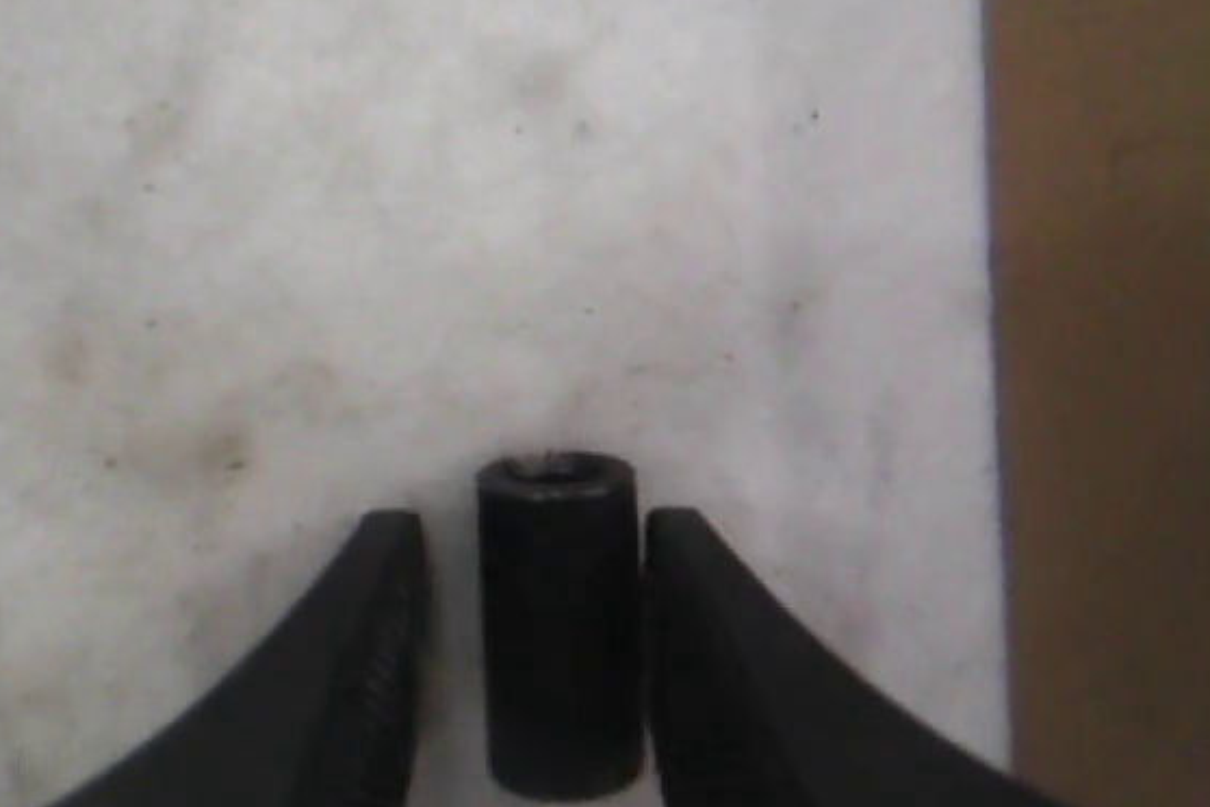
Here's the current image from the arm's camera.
distance from camera to the box at (1109, 254) in mm? No need to be exact. Use a full sentence. From the viewpoint of this photo, the box at (1109, 254) is 111 mm away.
How far should the jaws open to grab the sleeve at (560, 623) in mm? No need to be exact. Use a full sentence. The real-world width of the sleeve at (560, 623) is close to 17 mm.
How long is the sleeve at (560, 623) in actual size in mm? No need to be exact. Use a full sentence. Taking its longest dimension, the sleeve at (560, 623) measures about 36 mm.
